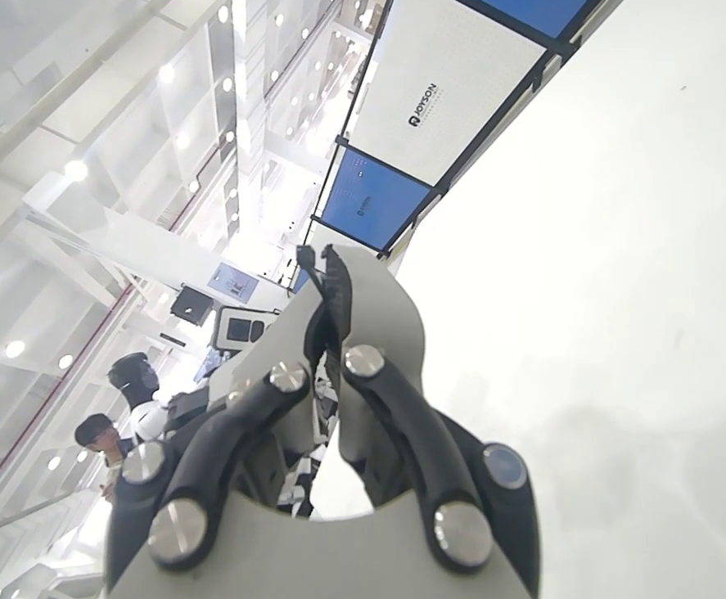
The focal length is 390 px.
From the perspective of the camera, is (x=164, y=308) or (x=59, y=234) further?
(x=164, y=308)

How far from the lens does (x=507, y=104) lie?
2535 mm

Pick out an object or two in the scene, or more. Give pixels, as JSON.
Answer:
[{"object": "black zip tie", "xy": [308, 267]}]

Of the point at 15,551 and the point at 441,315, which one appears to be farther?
the point at 15,551

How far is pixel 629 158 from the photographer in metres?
0.268

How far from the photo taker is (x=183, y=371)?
765.0 centimetres

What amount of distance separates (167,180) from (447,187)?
6.882m

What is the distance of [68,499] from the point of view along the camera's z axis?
7803 mm

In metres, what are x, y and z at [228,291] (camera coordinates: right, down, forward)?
(-2.153, -0.164, 5.826)

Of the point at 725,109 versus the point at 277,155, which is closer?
the point at 725,109

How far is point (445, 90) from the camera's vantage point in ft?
8.356

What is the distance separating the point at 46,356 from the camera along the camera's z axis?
6992 mm

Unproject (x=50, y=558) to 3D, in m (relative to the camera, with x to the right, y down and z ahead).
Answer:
(-6.515, 5.373, 7.416)

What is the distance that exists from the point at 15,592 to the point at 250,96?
447.82 inches

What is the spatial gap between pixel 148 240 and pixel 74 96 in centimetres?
263.8

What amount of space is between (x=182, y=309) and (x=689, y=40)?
20.346 feet

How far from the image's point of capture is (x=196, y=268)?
18.967ft

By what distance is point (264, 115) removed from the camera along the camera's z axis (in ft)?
28.548
